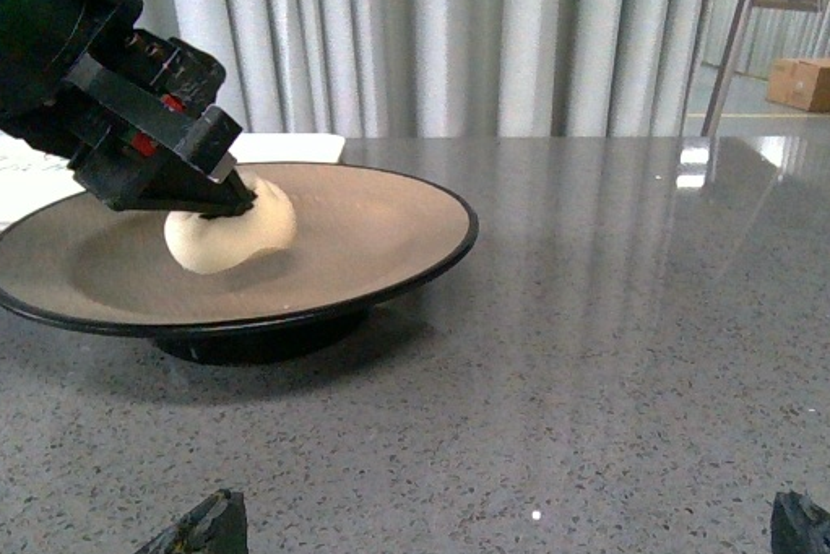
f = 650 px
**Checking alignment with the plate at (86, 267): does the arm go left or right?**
left

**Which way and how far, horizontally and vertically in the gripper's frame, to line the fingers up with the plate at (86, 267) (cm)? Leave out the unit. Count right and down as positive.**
[-18.2, 4.6]

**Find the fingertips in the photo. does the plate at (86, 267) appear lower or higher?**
higher

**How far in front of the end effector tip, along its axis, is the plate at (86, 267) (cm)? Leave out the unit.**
21.9

